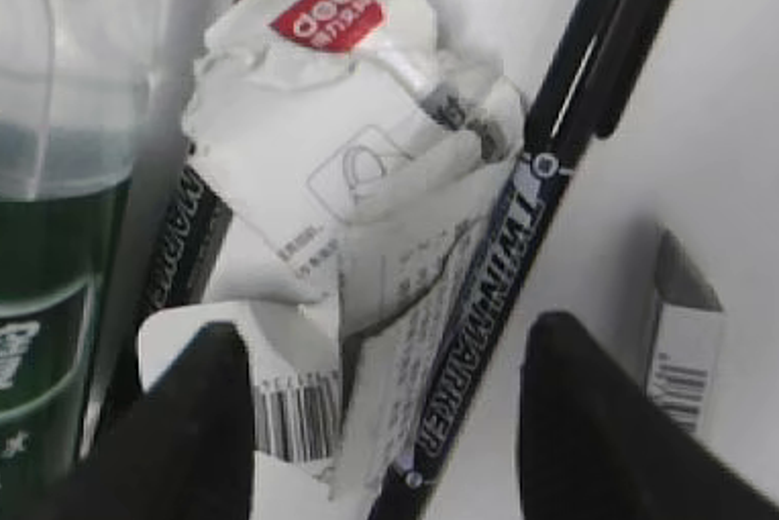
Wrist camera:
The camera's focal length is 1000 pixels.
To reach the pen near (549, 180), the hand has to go right.
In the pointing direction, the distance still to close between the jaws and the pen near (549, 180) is 4.7cm.
